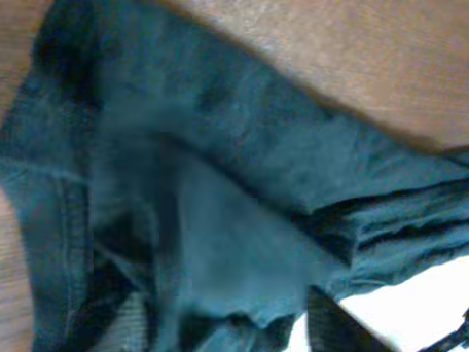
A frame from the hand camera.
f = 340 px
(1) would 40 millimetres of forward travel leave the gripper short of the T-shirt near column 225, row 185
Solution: yes
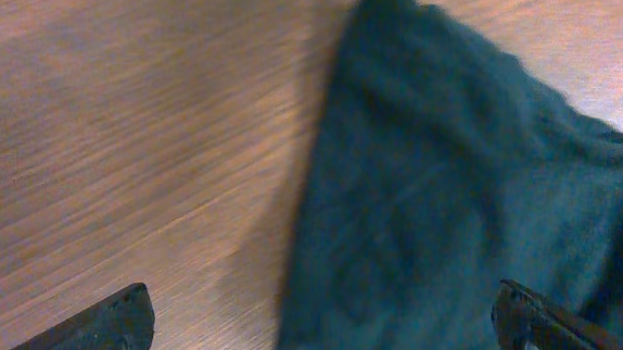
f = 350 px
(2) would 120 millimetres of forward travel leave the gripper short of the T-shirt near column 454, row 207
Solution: no
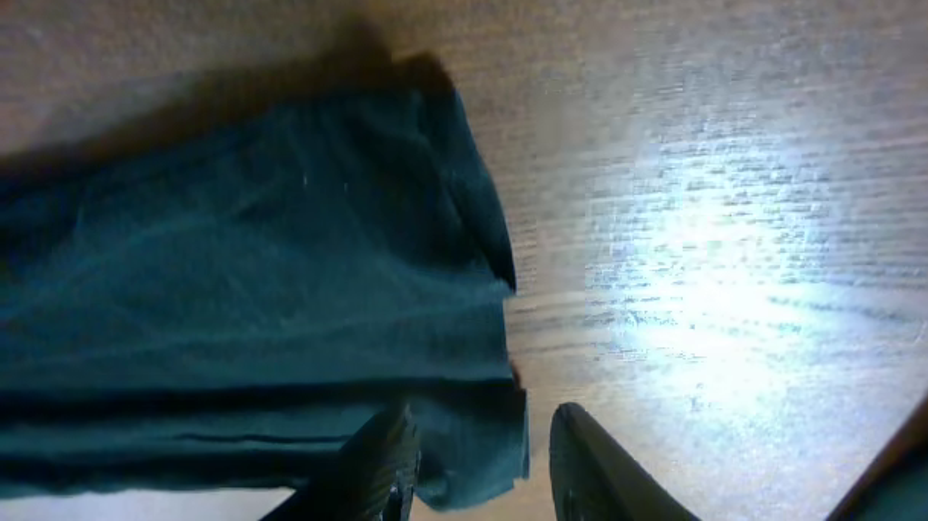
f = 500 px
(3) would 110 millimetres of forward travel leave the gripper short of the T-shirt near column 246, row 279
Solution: no
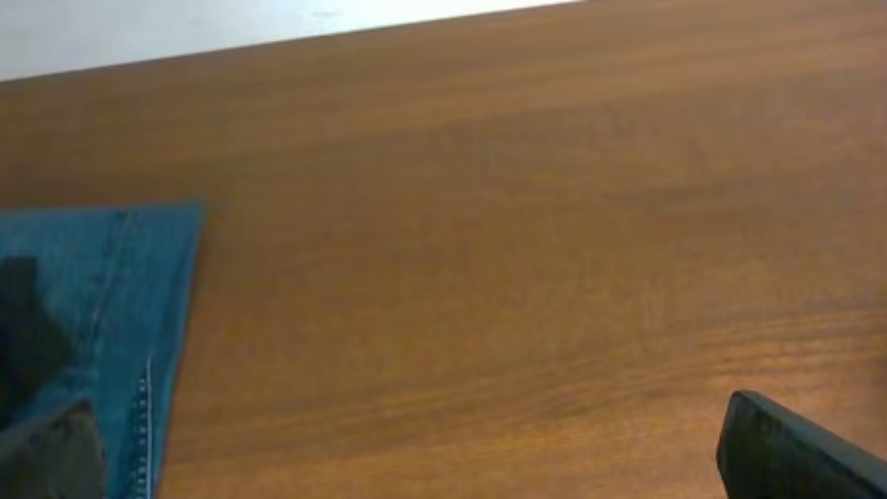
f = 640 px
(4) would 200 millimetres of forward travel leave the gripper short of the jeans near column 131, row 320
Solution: yes
